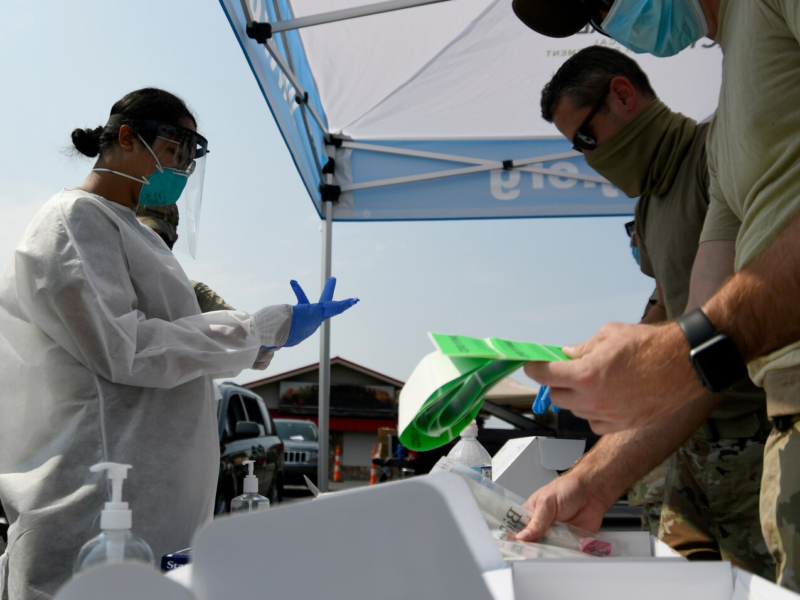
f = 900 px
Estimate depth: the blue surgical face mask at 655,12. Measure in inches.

The depth is 40.8 inches.

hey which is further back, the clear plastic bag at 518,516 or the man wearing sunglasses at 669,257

The man wearing sunglasses is farther.

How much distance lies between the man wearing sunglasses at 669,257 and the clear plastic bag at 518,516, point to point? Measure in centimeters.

About 65.7 centimeters.

